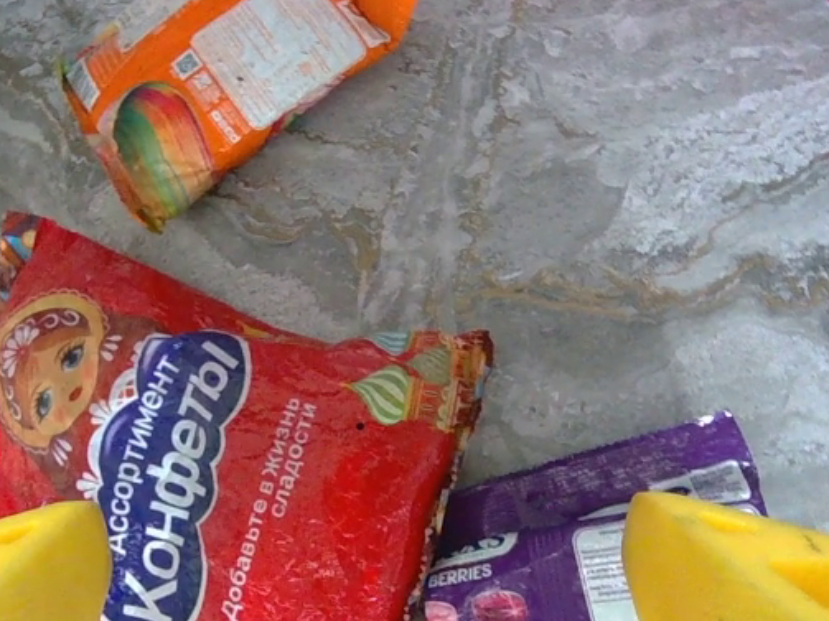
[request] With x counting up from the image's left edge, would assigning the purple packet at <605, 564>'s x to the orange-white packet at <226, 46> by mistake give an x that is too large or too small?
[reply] too large
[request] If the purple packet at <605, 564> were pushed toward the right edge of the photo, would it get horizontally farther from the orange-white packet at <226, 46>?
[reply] yes
